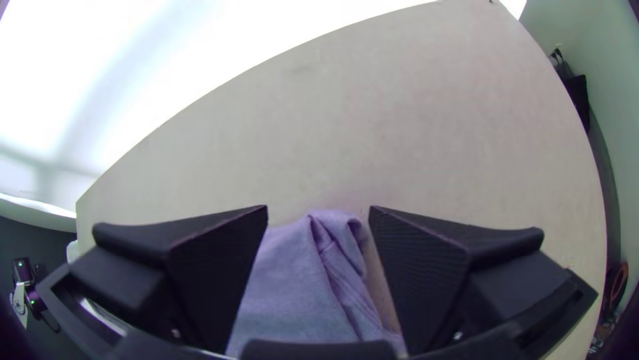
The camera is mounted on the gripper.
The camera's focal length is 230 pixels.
Input: the depth at the spot at (x=268, y=314)?
A) 15.5 cm
B) 9.9 cm
C) 6.3 cm
Output: A
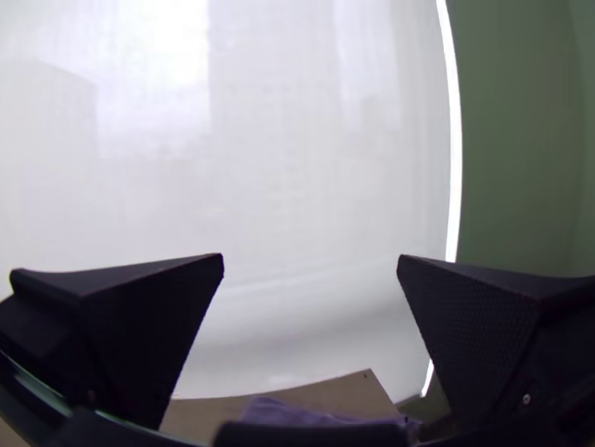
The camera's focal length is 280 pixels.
Input: the depth at the spot at (x=459, y=323)?
A) 4.4 cm
B) 6.6 cm
Output: B
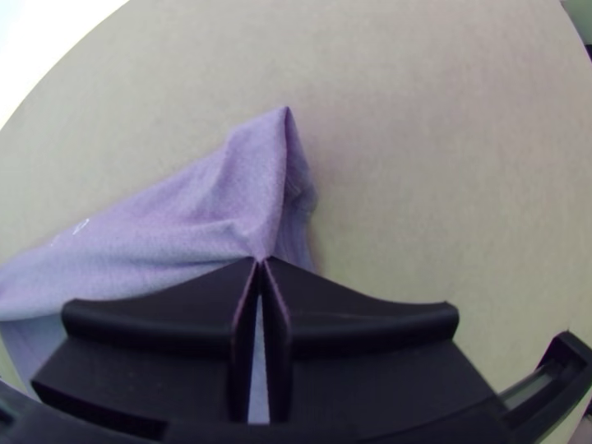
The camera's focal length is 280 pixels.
Input: the depth at the spot at (x=198, y=393)?
A) 1.9 cm
B) 3.2 cm
Output: B
